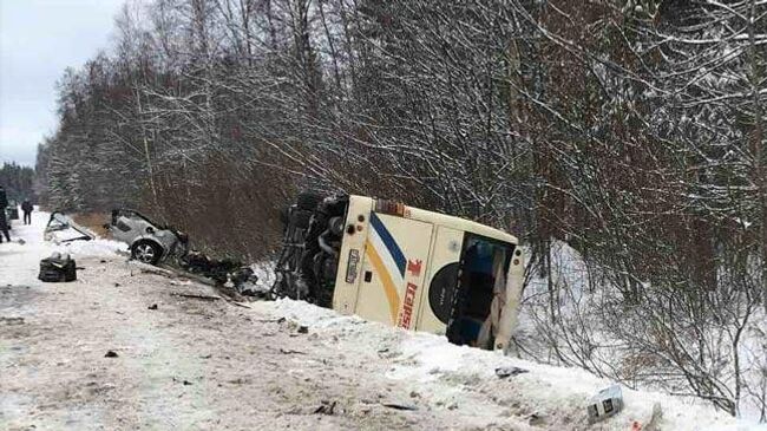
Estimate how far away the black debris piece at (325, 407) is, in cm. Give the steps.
Edge pixels: (314, 410), (334, 410)
Real span: about 14.1 cm
Apparent span = 334 - 314 = 20 px
Focal length: about 790 px
Distance from the camera = focal length * real span / apparent span = 790 * 14.1 / 20 = 557.0 cm
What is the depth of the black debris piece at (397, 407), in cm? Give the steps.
Edge pixels: (382, 405), (416, 409)
Real span: about 24.2 cm
Apparent span = sqrt((416 - 382)^2 + (409 - 405)^2) = 34 px
Distance from the camera = focal length * real span / apparent span = 790 * 24.2 / 34 = 562.3 cm
